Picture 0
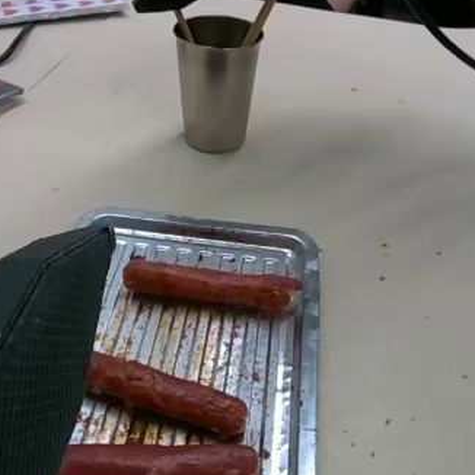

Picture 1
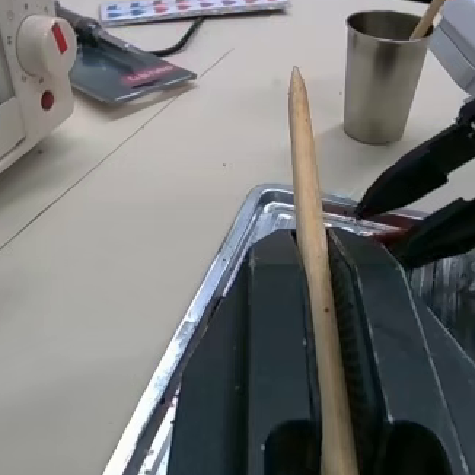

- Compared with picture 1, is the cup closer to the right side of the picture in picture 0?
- No.
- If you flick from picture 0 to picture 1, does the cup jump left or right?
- Right.
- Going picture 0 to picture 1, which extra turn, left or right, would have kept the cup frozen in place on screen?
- Right.
